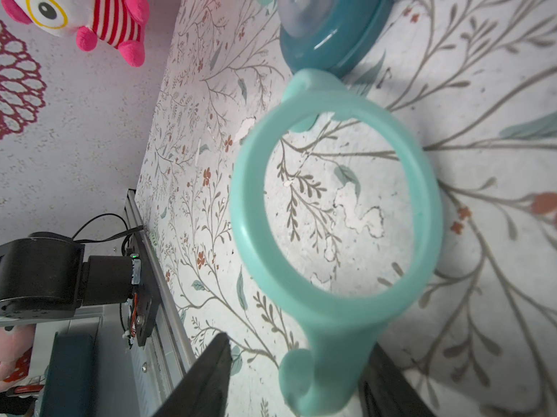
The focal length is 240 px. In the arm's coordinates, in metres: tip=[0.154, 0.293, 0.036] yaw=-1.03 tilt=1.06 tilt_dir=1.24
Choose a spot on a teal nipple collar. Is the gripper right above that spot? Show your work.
Teal nipple collar: pixel (333, 33)
Spot straight below the gripper: (294, 349)
Offset right in the image ≈ 0.023 m
Offset up in the image ≈ 0.130 m
Image right, in the arm's axes = (cos(yaw), sin(yaw)) = (cos(-1.03), sin(-1.03)) = (0.515, -0.857)
Image up, in the arm's axes = (-sin(yaw), cos(yaw)) = (0.857, 0.515)
Move = offset right * image right + offset up * image up = 0.023 * (0.515, -0.857) + 0.130 * (0.857, 0.515) = (0.123, 0.047) m
Target = tip + move = (0.154, 0.293) + (0.123, 0.047) = (0.277, 0.340) m
Distance to move = sqrt(0.123^2 + 0.047^2) = 0.132 m
Lined up (within 0.02 m)? 0.132 >= 0.02, so no
